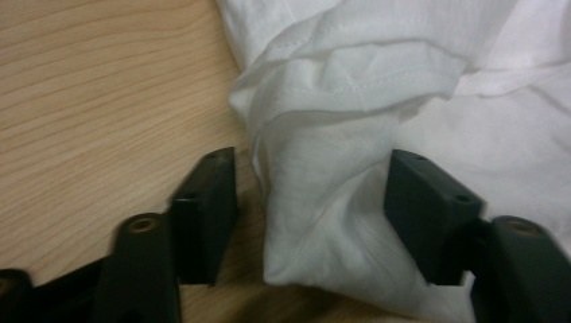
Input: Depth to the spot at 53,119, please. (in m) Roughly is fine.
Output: 0.12 m
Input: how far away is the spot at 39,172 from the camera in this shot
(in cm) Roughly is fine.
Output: 11 cm
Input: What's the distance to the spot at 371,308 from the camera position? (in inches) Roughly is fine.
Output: 4 in
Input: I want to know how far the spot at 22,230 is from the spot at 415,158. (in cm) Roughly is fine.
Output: 14 cm
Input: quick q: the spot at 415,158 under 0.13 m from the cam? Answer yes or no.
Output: yes
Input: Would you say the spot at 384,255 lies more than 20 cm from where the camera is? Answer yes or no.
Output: no
